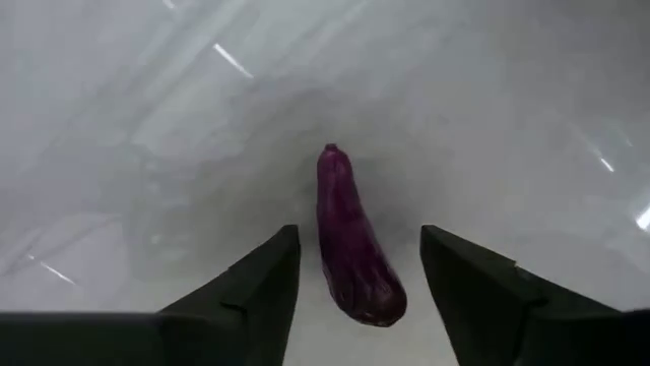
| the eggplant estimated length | 5 centimetres |
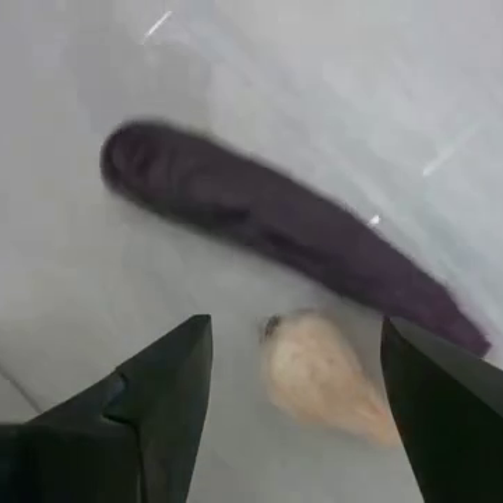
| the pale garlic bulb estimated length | 6 centimetres |
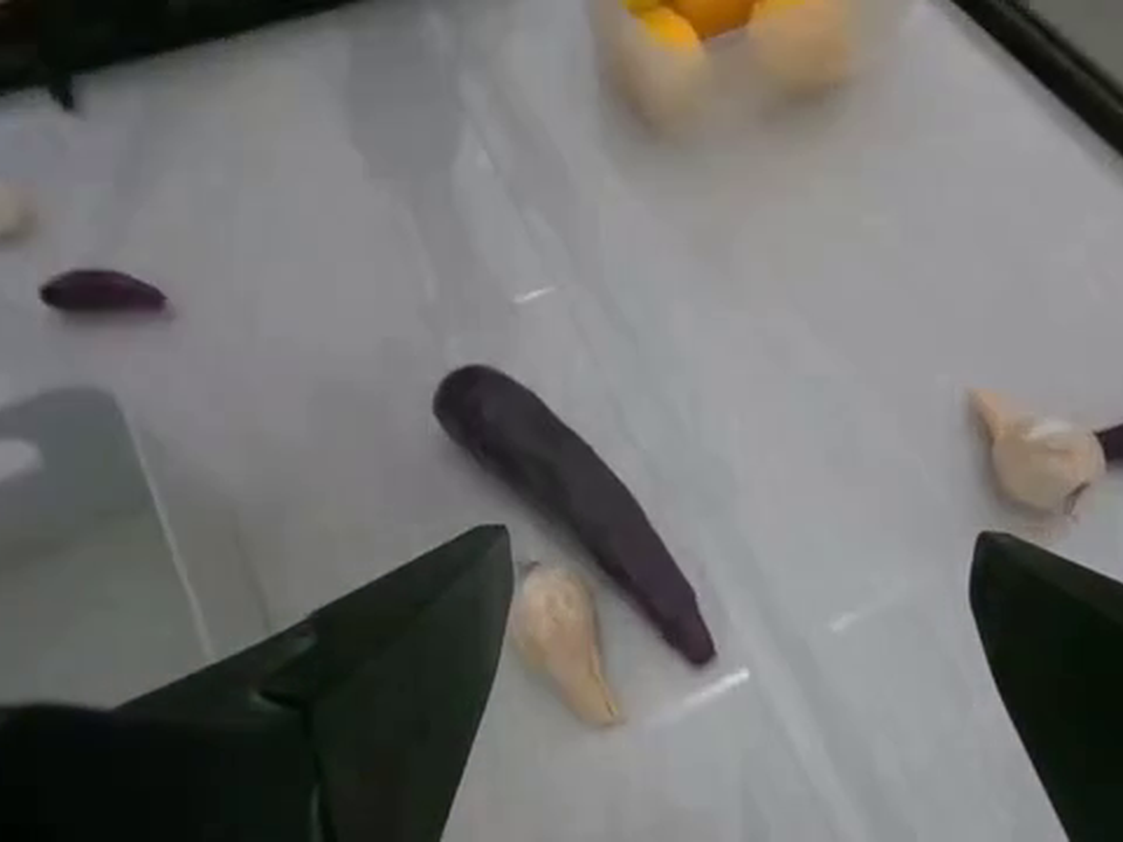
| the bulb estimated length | 6 centimetres |
